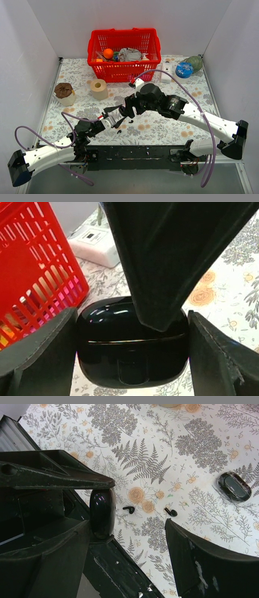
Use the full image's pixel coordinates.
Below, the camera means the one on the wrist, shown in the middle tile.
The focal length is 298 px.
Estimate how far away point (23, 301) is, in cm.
46.7
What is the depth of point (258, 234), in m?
0.518
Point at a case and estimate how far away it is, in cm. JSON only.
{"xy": [126, 358], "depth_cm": 13.2}
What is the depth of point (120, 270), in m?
0.605
